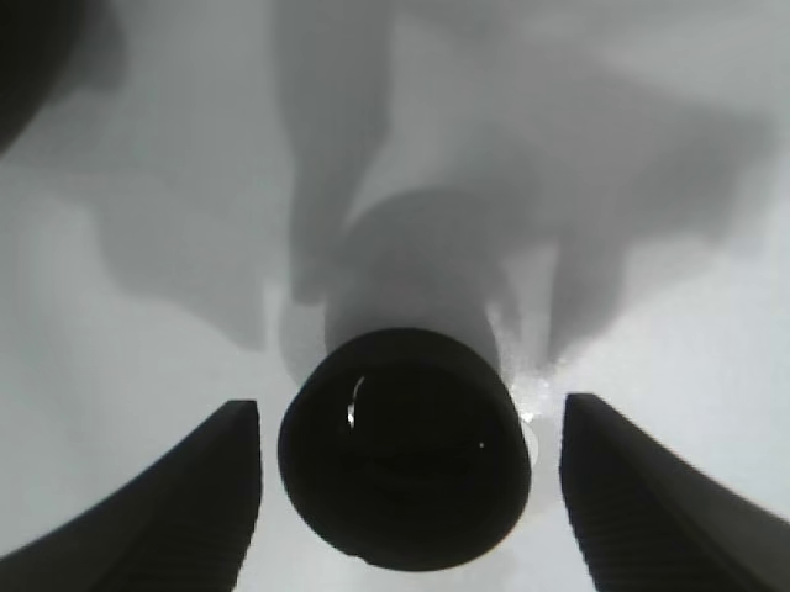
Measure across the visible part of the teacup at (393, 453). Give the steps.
Physical size ≈ 5.4 cm
Opposite edges: (283, 482), (520, 422)
Size in the image = √((520 − 283)² + (482 − 422)²) = 244 px
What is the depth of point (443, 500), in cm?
14.6
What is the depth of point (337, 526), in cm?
14.0
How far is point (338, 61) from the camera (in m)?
0.132
